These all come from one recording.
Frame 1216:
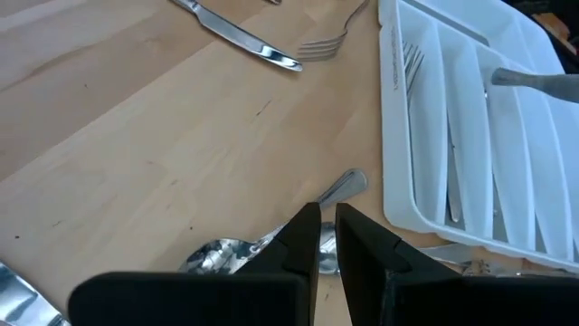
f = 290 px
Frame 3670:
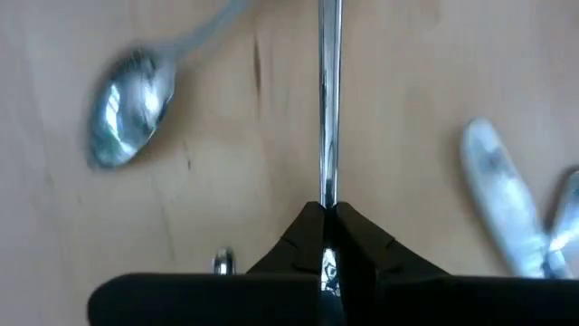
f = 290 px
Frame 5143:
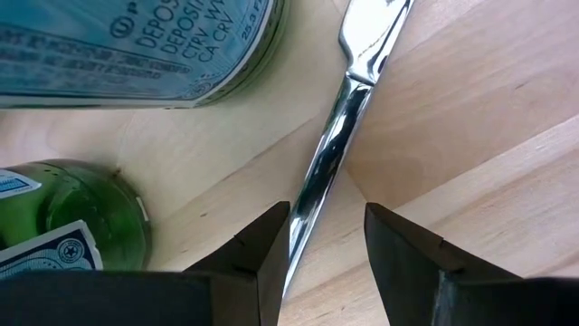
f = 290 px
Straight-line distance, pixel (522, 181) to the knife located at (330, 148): 2.7 inches.
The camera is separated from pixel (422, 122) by 4.2 inches.
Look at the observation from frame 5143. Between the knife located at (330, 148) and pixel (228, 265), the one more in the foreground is pixel (228, 265).
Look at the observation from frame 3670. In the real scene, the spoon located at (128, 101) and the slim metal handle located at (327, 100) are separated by 3.4 inches, point to point.
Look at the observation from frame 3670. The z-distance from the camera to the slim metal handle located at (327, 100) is 5.4 inches.
